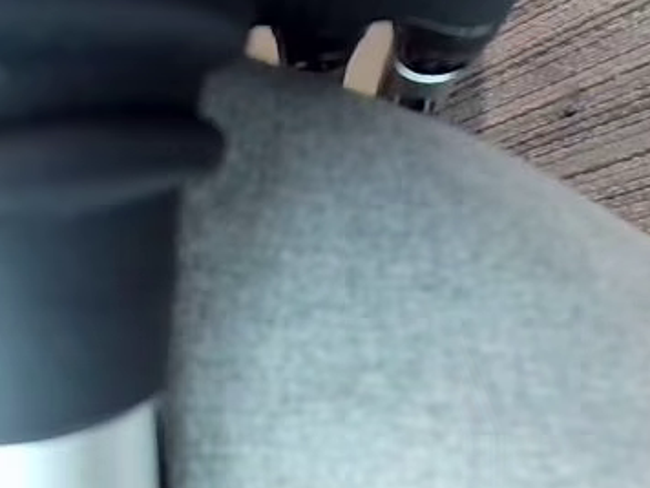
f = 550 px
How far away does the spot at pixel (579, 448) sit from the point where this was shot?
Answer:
7.5 centimeters
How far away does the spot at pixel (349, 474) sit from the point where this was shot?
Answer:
6.5 centimeters
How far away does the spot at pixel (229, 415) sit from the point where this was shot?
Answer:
6.6 centimeters
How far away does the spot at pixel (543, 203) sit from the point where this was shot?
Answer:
9.5 centimeters
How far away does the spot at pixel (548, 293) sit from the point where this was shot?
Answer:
8.5 centimeters
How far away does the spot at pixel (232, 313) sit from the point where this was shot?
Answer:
7.1 centimeters
